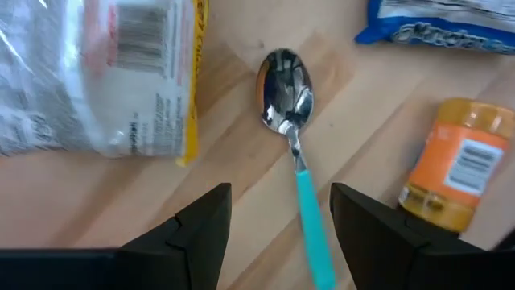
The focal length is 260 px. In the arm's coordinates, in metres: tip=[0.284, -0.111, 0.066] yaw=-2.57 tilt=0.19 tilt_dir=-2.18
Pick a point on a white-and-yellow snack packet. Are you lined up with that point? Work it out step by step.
White-and-yellow snack packet: pixel (97, 73)
Where the gripper would land: (254, 144)
Offset right in the image: about -0.078 m
Offset up in the image: about 0.049 m
Image right, in the arm's axes = (cos(yaw), sin(yaw)) = (cos(-2.57), sin(-2.57)) = (-0.841, -0.541)
Image up, in the arm's axes = (-sin(yaw), cos(yaw)) = (0.541, -0.841)
Move = offset right * image right + offset up * image up = -0.078 * (-0.841, -0.541) + 0.049 * (0.541, -0.841) = (0.092, 0.001) m
New position = tip + move = (0.284, -0.111) + (0.092, 0.001) = (0.376, -0.110) m
Length of the move = sqrt(0.092^2 + 0.001^2) = 0.092 m
Lined up (within 0.02 m)? 0.092 >= 0.02, so no
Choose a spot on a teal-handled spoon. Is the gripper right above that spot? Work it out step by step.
Teal-handled spoon: pixel (294, 144)
Where the gripper would land: (254, 144)
Offset right in the image: about 0.027 m
Offset up in the image: about -0.001 m
Image right, in the arm's axes = (cos(yaw), sin(yaw)) = (cos(-2.57), sin(-2.57)) = (-0.841, -0.541)
Image up, in the arm's axes = (-sin(yaw), cos(yaw)) = (0.541, -0.841)
Move = offset right * image right + offset up * image up = 0.027 * (-0.841, -0.541) + (-0.001) * (0.541, -0.841) = (-0.023, -0.014) m
New position = tip + move = (0.284, -0.111) + (-0.023, -0.014) = (0.261, -0.125) m
Length of the move = sqrt((-0.023)^2 + (-0.014)^2) = 0.027 m
Lined up (within 0.02 m)? 0.027 >= 0.02, so no
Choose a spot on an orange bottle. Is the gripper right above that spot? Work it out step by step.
Orange bottle: pixel (455, 162)
Where the gripper would land: (254, 144)
Offset right in the image: about 0.128 m
Offset up in the image: about -0.008 m
Image right, in the arm's axes = (cos(yaw), sin(yaw)) = (cos(-2.57), sin(-2.57)) = (-0.841, -0.541)
Image up, in the arm's axes = (-sin(yaw), cos(yaw)) = (0.541, -0.841)
Move = offset right * image right + offset up * image up = 0.128 * (-0.841, -0.541) + (-0.008) * (0.541, -0.841) = (-0.112, -0.063) m
New position = tip + move = (0.284, -0.111) + (-0.112, -0.063) = (0.172, -0.174) m
Length of the move = sqrt((-0.112)^2 + (-0.063)^2) = 0.129 m
Lined up (within 0.02 m)? 0.129 >= 0.02, so no
